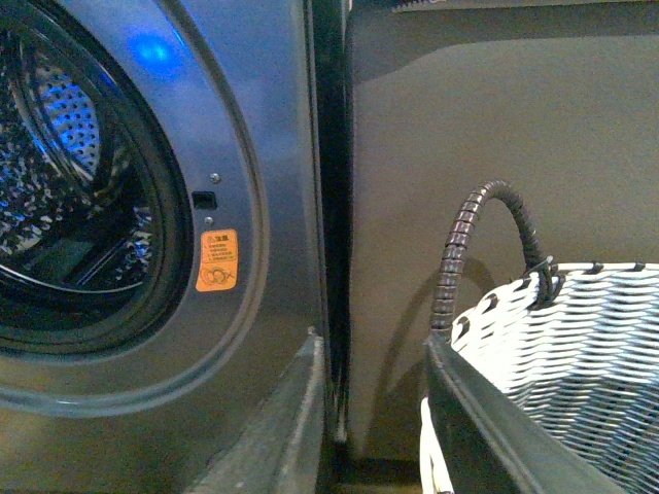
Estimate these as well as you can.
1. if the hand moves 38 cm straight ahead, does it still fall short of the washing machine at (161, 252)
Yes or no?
No.
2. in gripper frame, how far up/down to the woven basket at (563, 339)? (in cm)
15.4 cm down.
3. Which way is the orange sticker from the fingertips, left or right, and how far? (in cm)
10.4 cm left.
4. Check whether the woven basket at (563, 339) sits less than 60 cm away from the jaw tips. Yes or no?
Yes.
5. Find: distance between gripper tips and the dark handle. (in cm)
16.5 cm.
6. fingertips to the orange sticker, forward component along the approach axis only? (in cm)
22.0 cm.
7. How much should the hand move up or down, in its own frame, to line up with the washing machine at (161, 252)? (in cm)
10.7 cm down.
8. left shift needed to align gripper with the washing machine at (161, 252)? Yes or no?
Yes.
